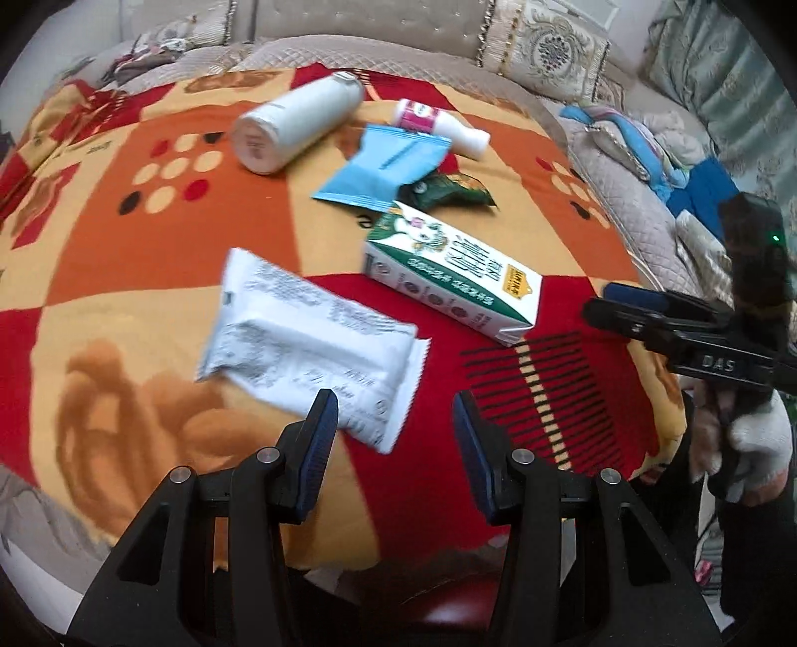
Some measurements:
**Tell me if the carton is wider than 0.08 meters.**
No.

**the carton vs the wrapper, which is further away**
carton

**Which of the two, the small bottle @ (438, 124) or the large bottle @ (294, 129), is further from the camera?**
small bottle

